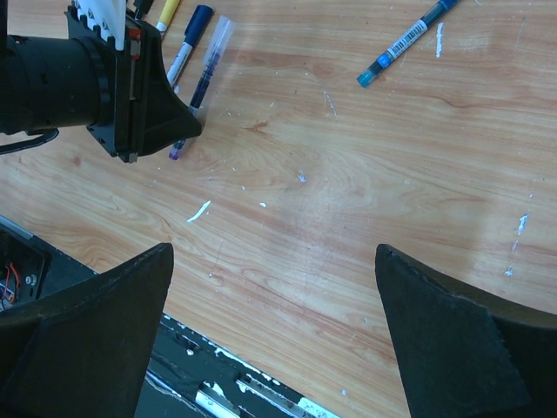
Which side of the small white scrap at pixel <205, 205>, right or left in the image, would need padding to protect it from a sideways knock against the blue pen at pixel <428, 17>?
Right.
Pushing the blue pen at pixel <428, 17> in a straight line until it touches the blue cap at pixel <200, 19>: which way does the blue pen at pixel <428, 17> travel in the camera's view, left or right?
Left.
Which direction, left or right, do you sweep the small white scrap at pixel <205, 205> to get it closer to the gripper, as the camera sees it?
Right.
